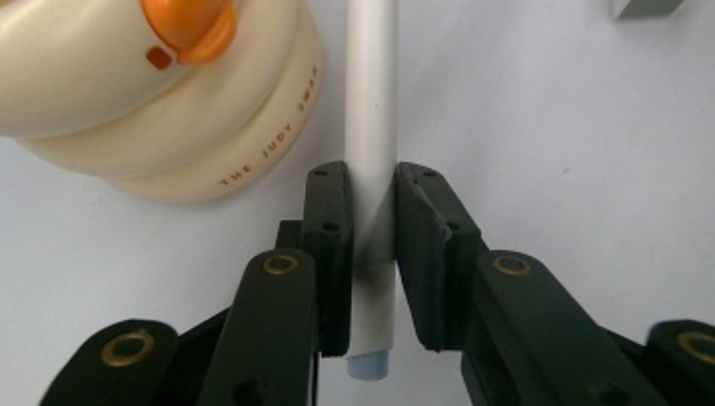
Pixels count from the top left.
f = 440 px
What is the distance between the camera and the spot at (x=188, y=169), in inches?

approx. 5.3 in

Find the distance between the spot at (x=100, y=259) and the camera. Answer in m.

approx. 0.169 m

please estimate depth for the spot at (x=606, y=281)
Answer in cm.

approx. 14.2 cm

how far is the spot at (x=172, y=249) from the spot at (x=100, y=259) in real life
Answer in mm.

approx. 31 mm

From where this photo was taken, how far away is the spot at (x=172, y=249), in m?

approx. 0.165 m

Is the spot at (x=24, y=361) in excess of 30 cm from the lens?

no

